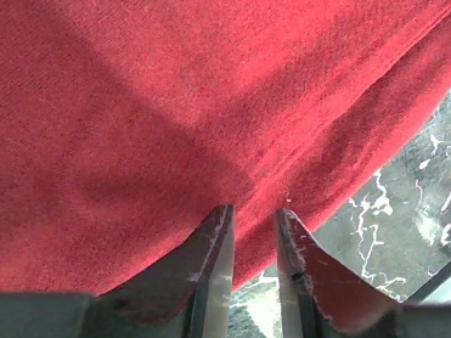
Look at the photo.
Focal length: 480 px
Should the hand be moved left or right to match up with the maroon cloth at (118, 49)? Reply in plain English. For the maroon cloth at (118, 49), it's left.
What is the depth gap between the gripper fingertips and the maroon cloth at (118, 49), along the approach direction only? Reply in plain English. About 0.8cm.
